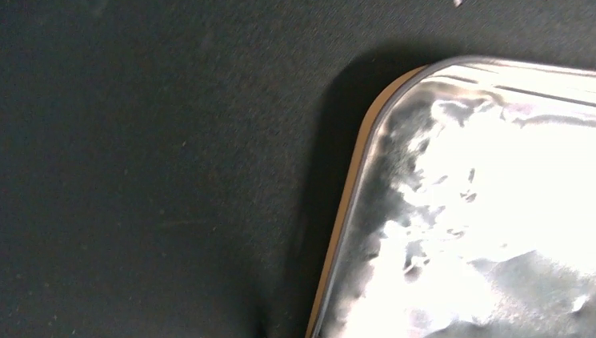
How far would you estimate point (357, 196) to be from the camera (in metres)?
0.089

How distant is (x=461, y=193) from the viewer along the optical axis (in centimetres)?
9.1

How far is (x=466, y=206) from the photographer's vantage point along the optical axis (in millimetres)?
93

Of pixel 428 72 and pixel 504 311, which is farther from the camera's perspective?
pixel 504 311

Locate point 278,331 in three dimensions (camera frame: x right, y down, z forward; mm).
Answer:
(-6, 50, 107)

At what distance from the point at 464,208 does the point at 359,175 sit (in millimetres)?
31

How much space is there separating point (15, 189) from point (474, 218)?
11.8 cm

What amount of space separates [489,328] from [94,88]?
0.129 metres

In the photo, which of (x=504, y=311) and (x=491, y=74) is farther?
(x=504, y=311)

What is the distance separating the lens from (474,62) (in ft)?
0.263

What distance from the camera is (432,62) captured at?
8.1 cm

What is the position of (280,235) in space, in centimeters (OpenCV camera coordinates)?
(-0.5, 1.8, 9.5)

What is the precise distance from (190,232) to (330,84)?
0.053 meters

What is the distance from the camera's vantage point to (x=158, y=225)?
9.1cm

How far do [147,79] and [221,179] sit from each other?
2.9cm

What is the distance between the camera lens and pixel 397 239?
3.72 inches

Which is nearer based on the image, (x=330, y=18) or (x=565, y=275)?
(x=330, y=18)

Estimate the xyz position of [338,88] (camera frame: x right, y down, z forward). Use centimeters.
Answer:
(1.0, -1.9, 8.2)

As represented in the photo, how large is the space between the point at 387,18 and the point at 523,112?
42 mm

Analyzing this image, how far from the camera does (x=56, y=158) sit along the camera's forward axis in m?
0.082

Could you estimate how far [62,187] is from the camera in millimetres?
84
